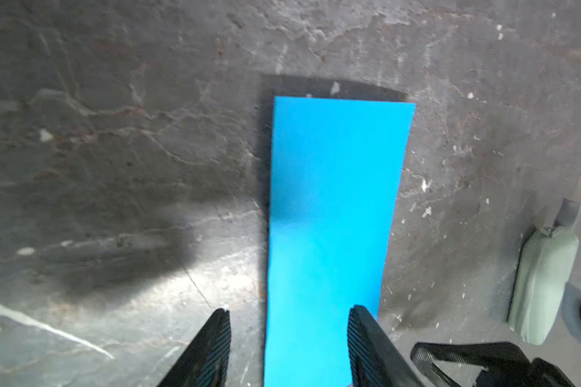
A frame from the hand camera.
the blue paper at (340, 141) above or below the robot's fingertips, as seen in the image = Above.
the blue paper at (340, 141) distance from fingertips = 0.084 m.
